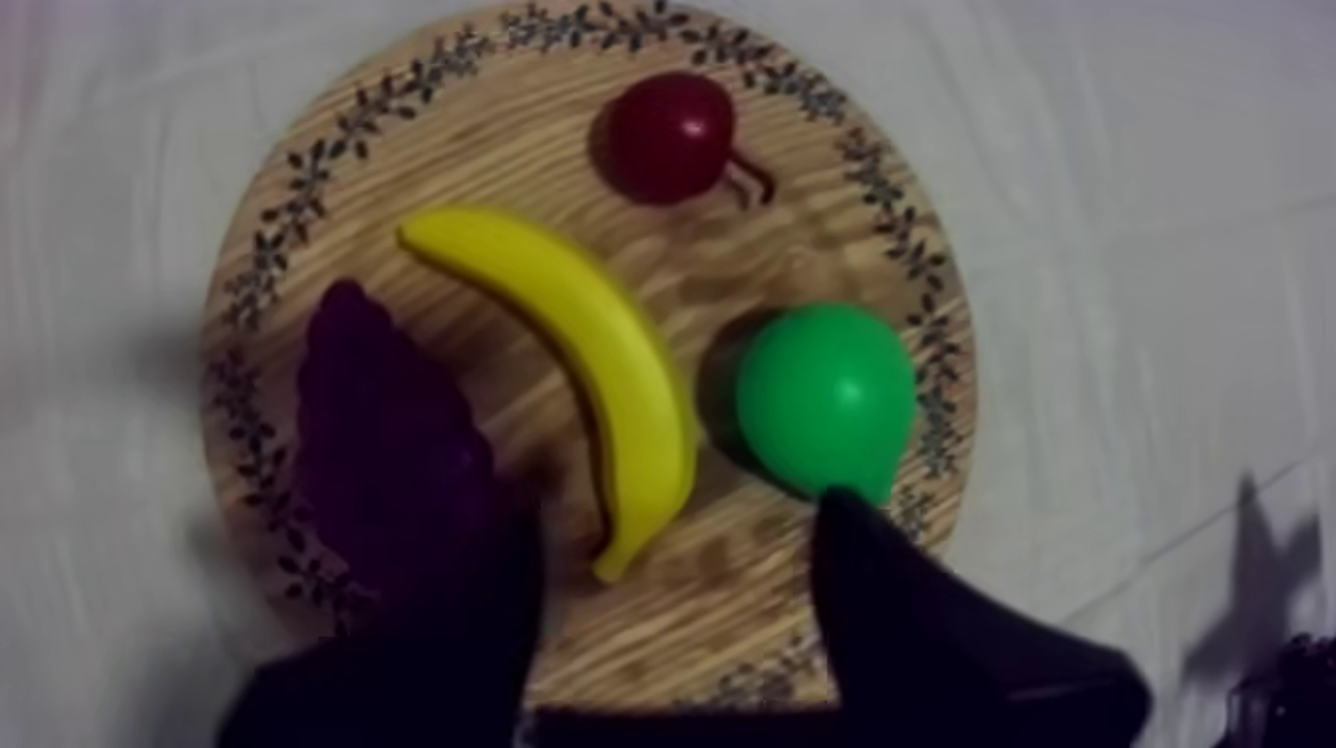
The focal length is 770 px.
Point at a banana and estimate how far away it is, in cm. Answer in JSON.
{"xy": [498, 249], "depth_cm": 26.8}
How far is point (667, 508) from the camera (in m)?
0.281
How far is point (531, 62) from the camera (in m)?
0.301
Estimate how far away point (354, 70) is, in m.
0.281
